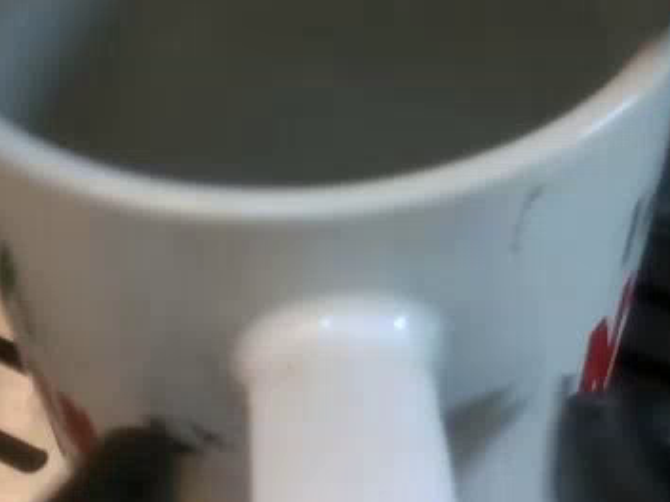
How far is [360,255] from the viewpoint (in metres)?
0.10

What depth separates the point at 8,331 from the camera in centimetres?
20.8

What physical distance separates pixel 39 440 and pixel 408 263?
110 mm

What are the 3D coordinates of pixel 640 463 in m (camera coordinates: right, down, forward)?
(0.027, 0.019, 0.102)

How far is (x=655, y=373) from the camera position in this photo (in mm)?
202

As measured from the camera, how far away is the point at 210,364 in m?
0.11

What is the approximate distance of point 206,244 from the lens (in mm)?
99

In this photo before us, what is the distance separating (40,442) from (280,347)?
0.10 metres

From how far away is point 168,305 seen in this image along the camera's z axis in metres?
0.11

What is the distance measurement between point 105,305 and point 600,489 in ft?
0.16

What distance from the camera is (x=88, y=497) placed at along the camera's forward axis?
10.8 cm

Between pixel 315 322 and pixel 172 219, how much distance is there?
1.6 cm

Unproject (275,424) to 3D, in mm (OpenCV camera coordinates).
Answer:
(-5, 15, 97)

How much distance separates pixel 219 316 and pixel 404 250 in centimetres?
1.8

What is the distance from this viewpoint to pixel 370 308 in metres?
0.10

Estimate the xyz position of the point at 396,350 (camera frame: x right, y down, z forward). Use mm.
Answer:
(5, 9, 101)

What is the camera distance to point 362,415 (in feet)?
0.31
